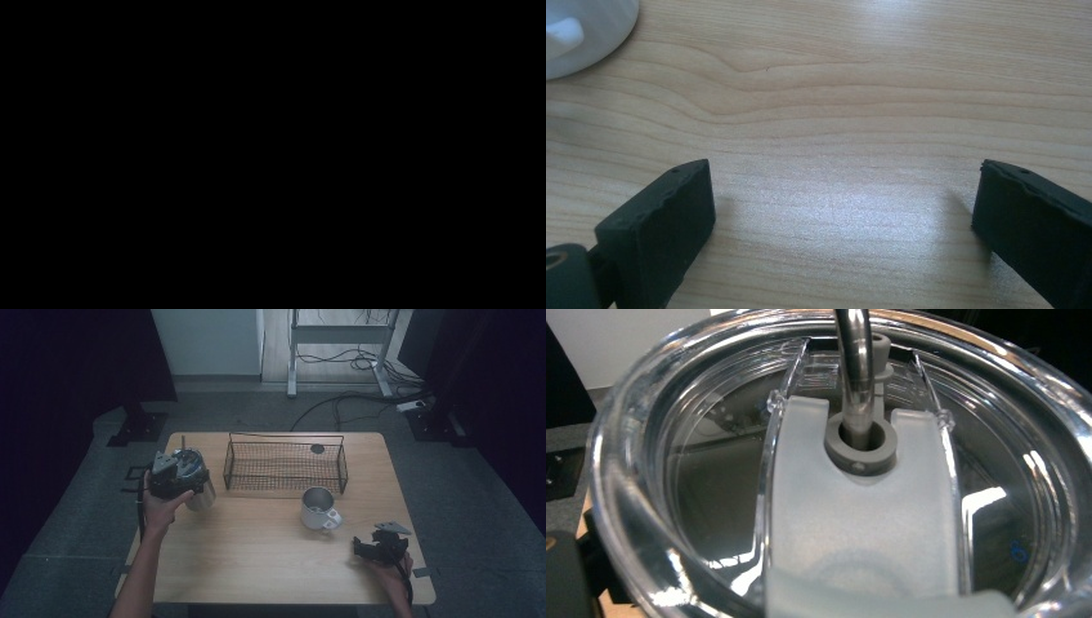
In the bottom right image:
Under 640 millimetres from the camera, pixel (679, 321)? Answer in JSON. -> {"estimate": false}
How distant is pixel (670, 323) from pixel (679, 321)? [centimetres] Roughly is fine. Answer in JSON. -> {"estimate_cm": 5}
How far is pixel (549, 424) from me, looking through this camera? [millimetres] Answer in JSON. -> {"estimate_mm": 1048}
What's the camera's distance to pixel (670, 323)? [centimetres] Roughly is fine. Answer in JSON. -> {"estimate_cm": 145}
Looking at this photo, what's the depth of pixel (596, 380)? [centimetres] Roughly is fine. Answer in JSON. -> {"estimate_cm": 149}
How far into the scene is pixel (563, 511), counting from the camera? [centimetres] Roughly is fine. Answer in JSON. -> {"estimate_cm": 100}
